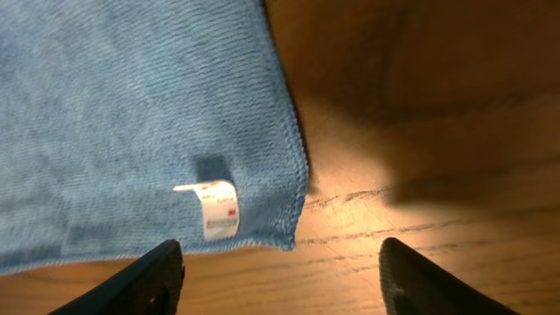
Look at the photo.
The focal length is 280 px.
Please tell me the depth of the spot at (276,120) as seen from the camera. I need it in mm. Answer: Approximately 112 mm.
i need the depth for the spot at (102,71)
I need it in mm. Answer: Roughly 136 mm from the viewpoint.
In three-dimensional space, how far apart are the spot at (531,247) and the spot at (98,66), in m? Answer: My estimate is 0.193 m.
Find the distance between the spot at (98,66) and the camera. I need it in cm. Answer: 13.6 cm or so.
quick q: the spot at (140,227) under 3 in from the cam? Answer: no
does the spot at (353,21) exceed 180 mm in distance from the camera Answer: no
